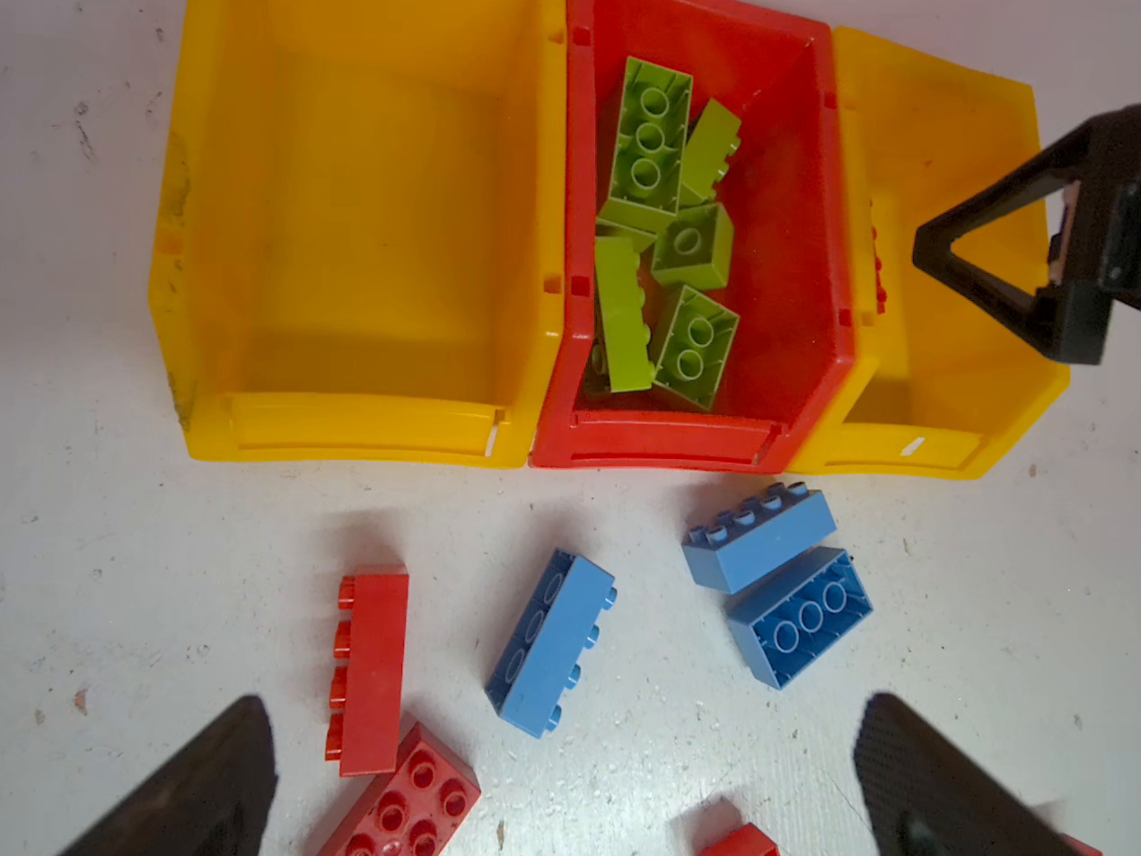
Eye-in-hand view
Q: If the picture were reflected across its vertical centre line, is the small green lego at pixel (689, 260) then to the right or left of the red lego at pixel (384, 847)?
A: Left
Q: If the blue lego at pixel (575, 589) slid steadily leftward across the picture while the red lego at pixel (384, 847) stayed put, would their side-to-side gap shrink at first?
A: Yes
